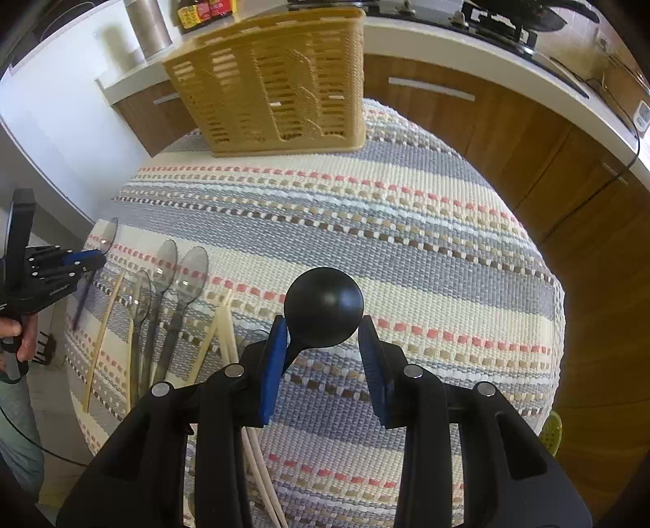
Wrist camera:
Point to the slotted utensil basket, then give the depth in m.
(268, 81), 0.169 m

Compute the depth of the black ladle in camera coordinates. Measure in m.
0.121

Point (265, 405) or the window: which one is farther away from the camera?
not in view

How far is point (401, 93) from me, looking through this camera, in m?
0.320

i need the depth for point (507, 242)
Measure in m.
0.189

